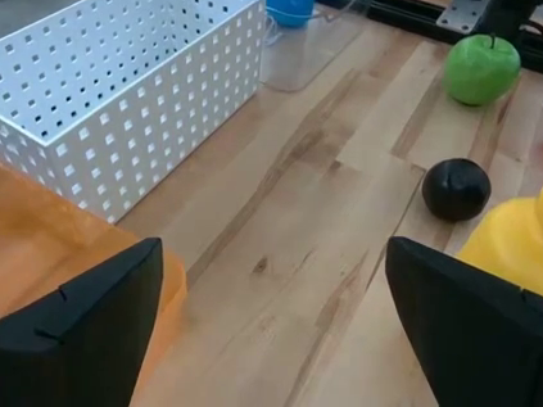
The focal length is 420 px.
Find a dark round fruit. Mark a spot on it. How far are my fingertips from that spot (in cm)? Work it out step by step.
Where the fingertips would meet: pixel (278, 252), depth: about 11.0 cm
Dark round fruit: pixel (457, 181), depth: about 36.7 cm
Forward = object depth - fingertip depth = 36.7 - 11.0 = 25.7 cm
Right of the fingertips: about 18.3 cm
Down from the fingertips: about -1.7 cm
Distance = sqrt(forward^2 + right^2 + down^2) = sqrt(25.7^2 + 18.3^2 + (-1.7)^2) = 31.6 cm
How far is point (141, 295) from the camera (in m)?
0.088
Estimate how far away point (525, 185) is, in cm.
42.7
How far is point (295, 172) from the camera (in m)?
0.428
